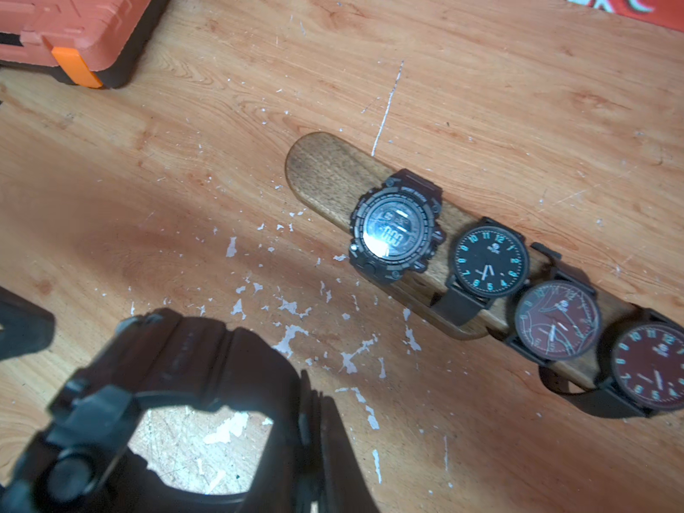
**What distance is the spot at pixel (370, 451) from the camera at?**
21.9 centimeters

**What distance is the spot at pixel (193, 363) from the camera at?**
6.9 centimeters

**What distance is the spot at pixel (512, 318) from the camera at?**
17.6 centimeters

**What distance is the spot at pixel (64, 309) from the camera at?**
22.8 centimeters

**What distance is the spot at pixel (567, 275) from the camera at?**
17.1 centimeters

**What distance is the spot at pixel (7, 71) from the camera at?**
30.8 centimeters

